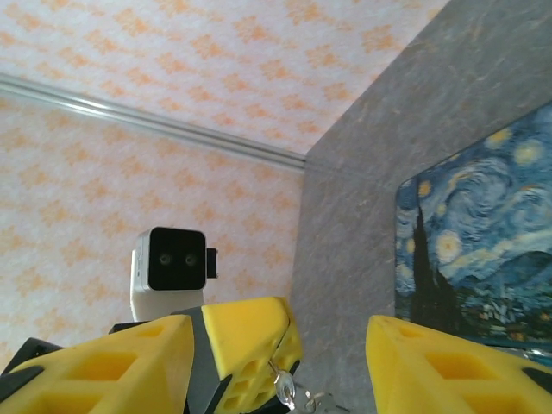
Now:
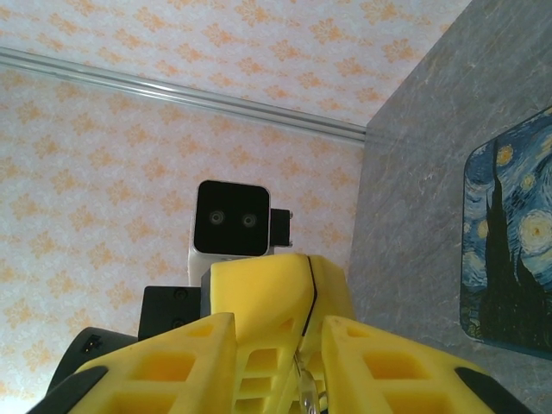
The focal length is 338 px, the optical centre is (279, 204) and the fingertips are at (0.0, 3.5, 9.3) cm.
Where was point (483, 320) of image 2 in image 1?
[412, 317]
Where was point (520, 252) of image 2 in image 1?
[437, 262]
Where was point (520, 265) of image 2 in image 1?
[437, 272]
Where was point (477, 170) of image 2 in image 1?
[405, 199]
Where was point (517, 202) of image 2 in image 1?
[434, 224]
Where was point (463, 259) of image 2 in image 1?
[396, 270]
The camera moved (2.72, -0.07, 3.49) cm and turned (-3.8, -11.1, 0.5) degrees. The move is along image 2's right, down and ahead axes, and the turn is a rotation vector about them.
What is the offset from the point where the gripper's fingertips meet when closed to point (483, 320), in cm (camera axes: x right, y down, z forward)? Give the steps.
Same point in image 1: (412, 317)
Lens distortion: small
Corrected for the turn = (412, 317) rotated by (3.8, 11.1, -0.5) degrees = (492, 301)
Disparity in y = 301 - 320 = -19 px
Pixels from centre = 301 - 204 = 97 px
Depth = (focal length * move down - pixels from centre * move ahead) / disparity = (338 * (-0.07) - 97 * 3.49) / (-19) = (-23.66 - 338.53) / (-19) = -362.19 / (-19) = 19.1 cm
Right of the camera ~ 11.7 cm
Down from the camera ~ 6.6 cm
From the fingertips = (right, down, depth) - fingertips = (11.7, 6.6, 19.1) - (0.0, 3.5, 9.3) = (11.7, 3.1, 9.8) cm
Between the fingers? no
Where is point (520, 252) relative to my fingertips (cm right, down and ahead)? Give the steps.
Same point in image 1: (437, 262)
Lens distortion: small
Corrected for the turn = (437, 262) rotated by (3.8, 11.1, -0.5) degrees = (524, 243)
Disparity in y = 243 - 252 = -9 px, too small to triangulate
Depth ~ 18.0 cm
Right of the camera ~ 13.0 cm
Down from the camera ~ 2.6 cm
From the fingertips = (right, down, depth) - fingertips = (13.0, 2.6, 18.0) - (0.0, 3.5, 9.3) = (13.0, -0.9, 8.7) cm
Between the fingers? no
